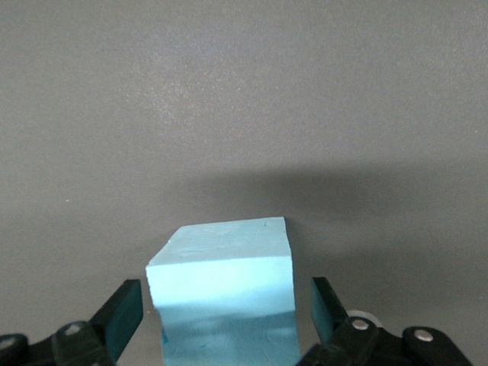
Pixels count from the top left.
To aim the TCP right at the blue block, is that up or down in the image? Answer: up
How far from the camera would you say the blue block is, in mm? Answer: 120 mm
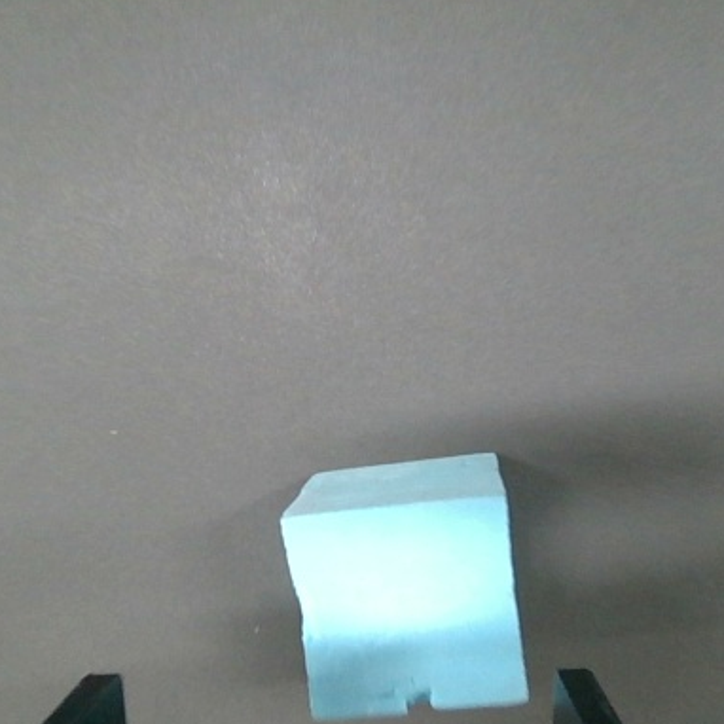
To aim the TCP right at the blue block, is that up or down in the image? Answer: up
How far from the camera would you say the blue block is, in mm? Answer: 195 mm
